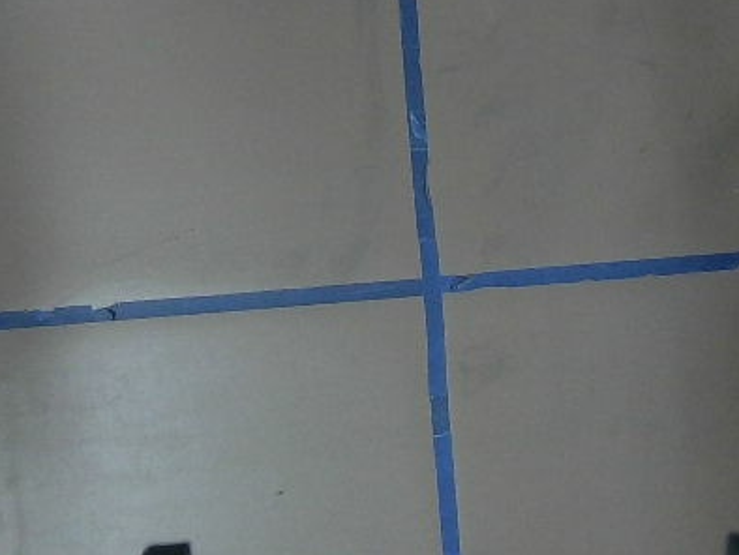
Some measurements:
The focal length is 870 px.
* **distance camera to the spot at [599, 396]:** 49.3 cm
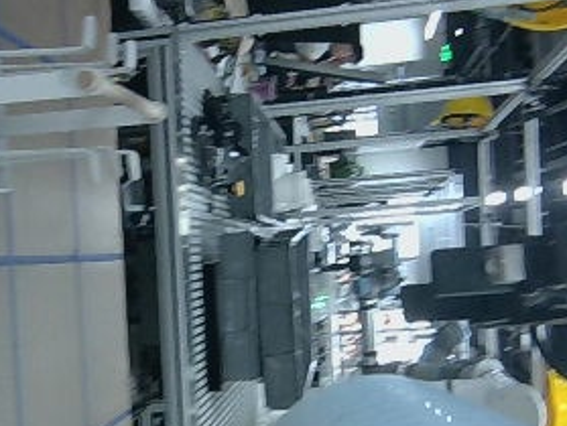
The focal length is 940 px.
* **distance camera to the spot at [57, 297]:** 111.9 cm
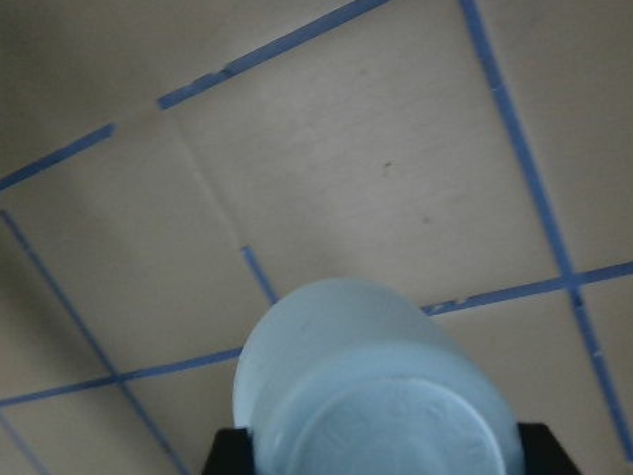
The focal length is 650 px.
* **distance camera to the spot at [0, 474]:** 93.2 cm
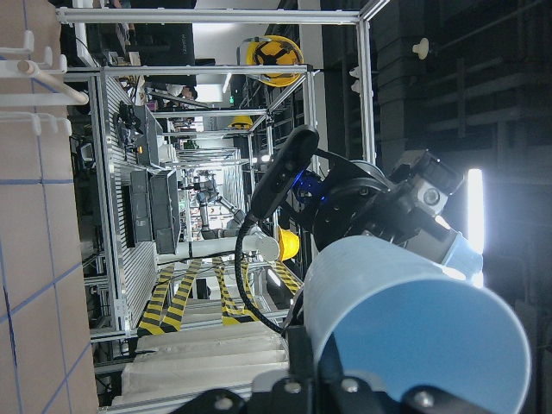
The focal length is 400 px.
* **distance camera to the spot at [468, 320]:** 15.6 cm
